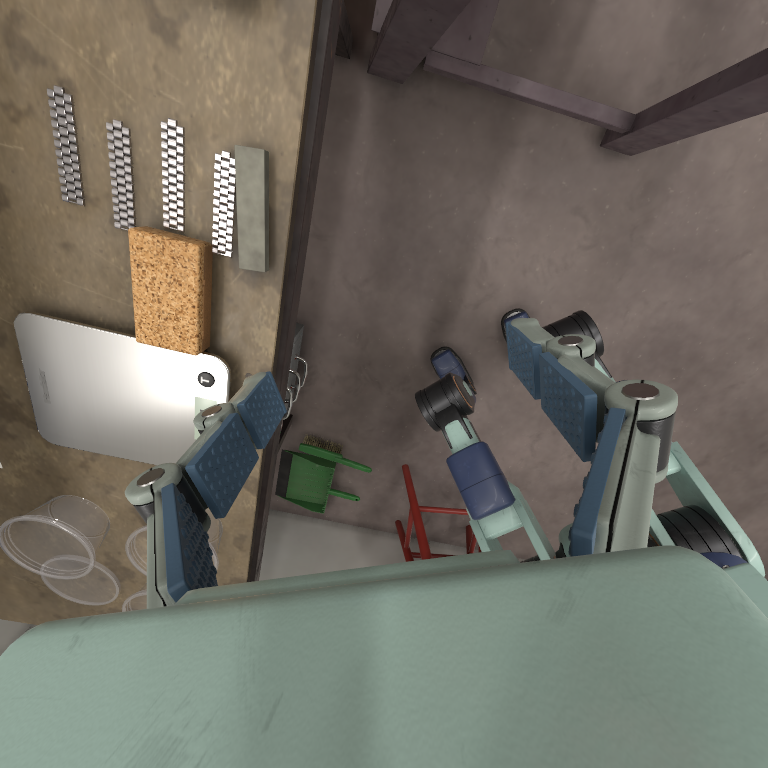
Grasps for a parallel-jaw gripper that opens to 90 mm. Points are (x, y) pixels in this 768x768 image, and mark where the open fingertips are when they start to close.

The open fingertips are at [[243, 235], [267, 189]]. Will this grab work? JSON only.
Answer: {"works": false, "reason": "too_narrow"}

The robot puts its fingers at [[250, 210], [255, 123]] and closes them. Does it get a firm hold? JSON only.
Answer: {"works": false, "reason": "finger_hits_object"}

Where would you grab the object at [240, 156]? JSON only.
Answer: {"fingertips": [[229, 208], [281, 216]]}

